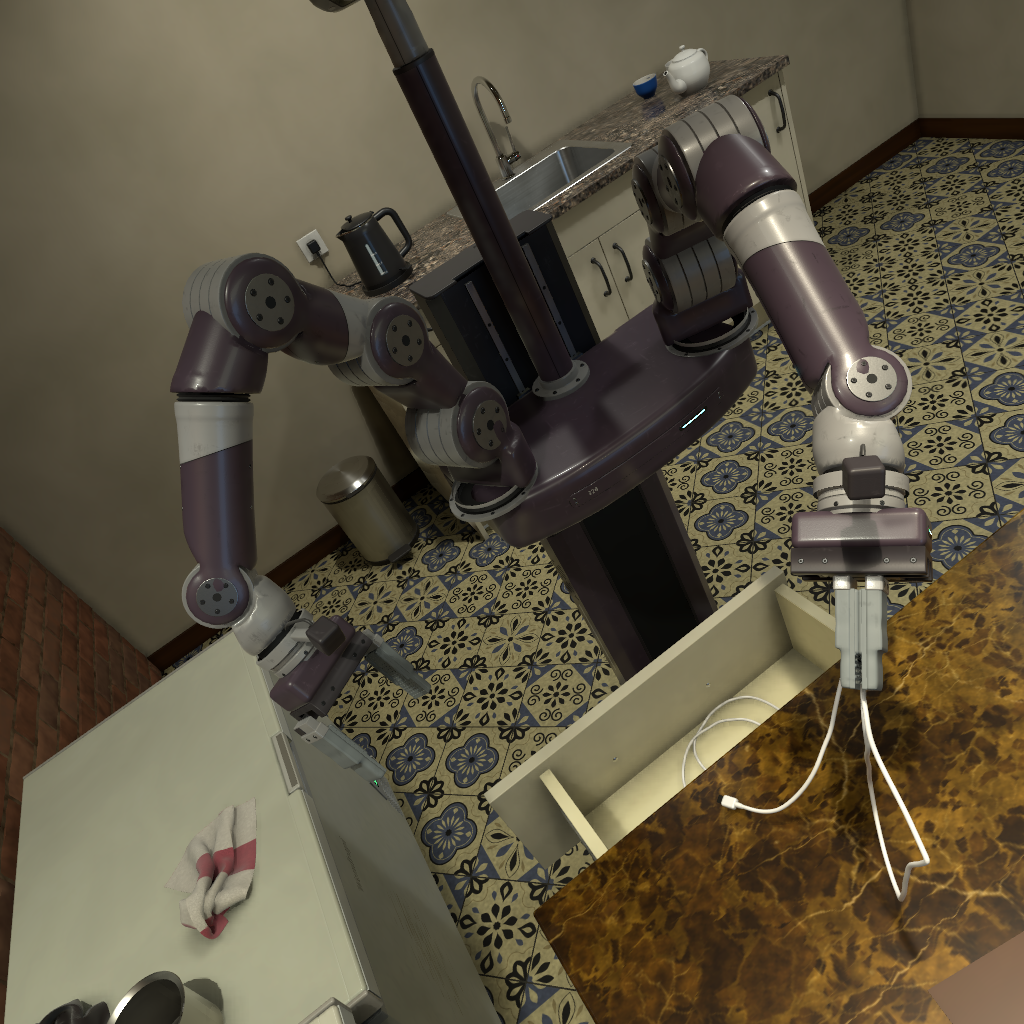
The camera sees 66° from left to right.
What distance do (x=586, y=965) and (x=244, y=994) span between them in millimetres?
659

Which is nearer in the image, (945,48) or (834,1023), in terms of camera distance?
(834,1023)

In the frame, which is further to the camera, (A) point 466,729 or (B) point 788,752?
(A) point 466,729

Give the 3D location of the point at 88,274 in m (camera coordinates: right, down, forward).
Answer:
(-1.350, -0.757, 2.534)

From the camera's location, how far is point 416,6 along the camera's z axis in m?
2.641

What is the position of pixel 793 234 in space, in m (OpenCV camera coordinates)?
(0.230, -0.227, 0.649)

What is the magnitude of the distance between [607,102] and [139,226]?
69.90 inches

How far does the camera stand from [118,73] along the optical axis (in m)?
2.362

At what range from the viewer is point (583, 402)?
43.73 inches

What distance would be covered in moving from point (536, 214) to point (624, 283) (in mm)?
1681

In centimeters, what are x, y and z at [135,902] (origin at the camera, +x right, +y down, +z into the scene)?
(-64.7, 67.1, 136.5)

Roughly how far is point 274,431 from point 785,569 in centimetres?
189.5

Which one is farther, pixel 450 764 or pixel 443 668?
pixel 443 668

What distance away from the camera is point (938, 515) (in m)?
2.158

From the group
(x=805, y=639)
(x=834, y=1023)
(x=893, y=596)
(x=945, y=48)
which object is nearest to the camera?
(x=834, y=1023)

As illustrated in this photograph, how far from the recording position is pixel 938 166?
3541 millimetres

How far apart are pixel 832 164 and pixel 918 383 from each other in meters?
1.620

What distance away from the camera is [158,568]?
3.022 meters

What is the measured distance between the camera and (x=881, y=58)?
354.6 centimetres

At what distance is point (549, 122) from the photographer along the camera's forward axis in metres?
2.997

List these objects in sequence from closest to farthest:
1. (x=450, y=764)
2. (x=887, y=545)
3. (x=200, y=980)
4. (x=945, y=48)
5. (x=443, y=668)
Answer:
(x=887, y=545) → (x=200, y=980) → (x=450, y=764) → (x=443, y=668) → (x=945, y=48)

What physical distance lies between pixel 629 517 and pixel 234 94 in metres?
2.046

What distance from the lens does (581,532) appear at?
4.477ft
